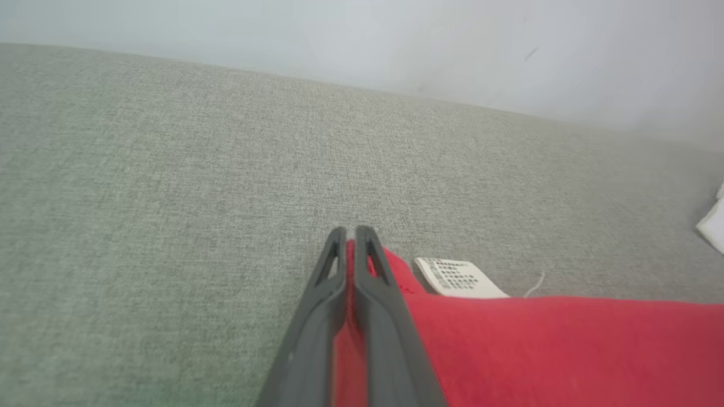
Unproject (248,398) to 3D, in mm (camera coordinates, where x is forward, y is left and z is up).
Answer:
(93, 35, -60)

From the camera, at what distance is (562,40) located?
0.420 meters

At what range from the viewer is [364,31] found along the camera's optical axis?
1.245 feet

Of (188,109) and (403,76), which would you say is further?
(403,76)

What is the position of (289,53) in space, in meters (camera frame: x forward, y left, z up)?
(0.383, 0.084, 0.174)

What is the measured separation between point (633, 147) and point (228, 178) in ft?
1.242

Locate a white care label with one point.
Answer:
[459, 277]

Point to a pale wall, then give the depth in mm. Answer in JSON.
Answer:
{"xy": [319, 15], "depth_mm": 360}

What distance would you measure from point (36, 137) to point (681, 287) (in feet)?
1.155

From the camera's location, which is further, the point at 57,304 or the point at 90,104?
the point at 90,104

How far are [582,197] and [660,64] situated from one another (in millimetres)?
407

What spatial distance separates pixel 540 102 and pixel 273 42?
37.6 cm

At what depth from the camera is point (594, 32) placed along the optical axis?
1.370ft

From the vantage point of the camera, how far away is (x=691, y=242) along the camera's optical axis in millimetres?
221

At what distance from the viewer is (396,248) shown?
14.8 cm

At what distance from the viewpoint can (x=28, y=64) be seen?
18.6cm

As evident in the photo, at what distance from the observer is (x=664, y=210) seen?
244 mm

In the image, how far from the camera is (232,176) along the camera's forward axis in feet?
0.506

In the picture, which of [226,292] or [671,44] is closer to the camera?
[226,292]
